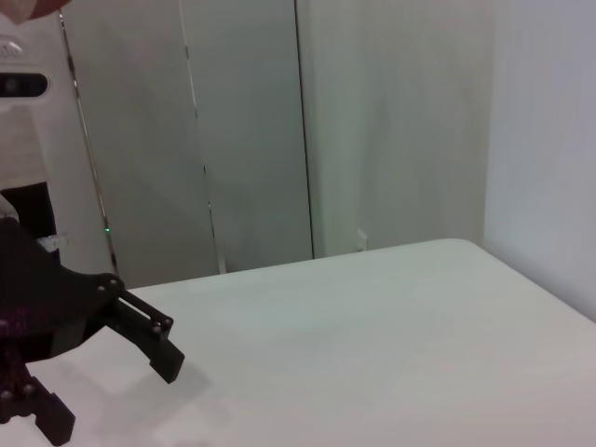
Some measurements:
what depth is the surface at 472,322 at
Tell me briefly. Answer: That's 57.7 centimetres.
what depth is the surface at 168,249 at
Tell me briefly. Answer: That's 176.5 centimetres.
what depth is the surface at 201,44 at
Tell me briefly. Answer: That's 156.4 centimetres.
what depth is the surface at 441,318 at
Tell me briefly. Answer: That's 58.8 centimetres.
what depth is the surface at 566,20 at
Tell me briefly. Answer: That's 53.4 centimetres.
